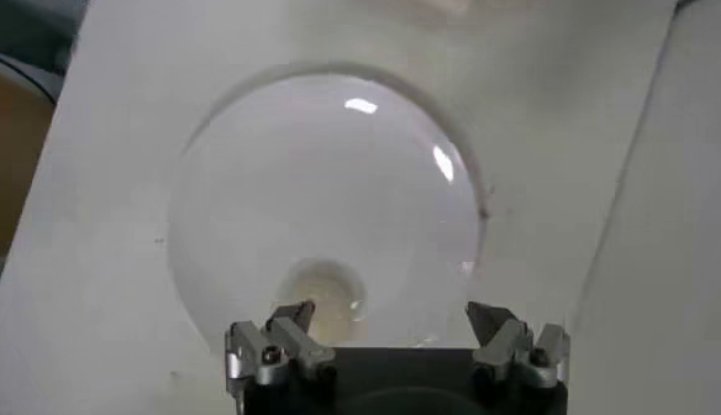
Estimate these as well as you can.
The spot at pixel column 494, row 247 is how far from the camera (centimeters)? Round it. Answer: The spot at pixel column 494, row 247 sits about 45cm away.
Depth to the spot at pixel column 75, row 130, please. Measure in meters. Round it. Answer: I'd say 0.40m.
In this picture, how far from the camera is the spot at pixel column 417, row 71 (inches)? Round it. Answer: About 17in.
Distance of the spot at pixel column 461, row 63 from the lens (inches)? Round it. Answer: Its depth is about 17in.
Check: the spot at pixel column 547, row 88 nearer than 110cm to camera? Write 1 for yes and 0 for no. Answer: 1
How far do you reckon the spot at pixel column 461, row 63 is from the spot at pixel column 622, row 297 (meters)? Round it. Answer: 0.31m or so.
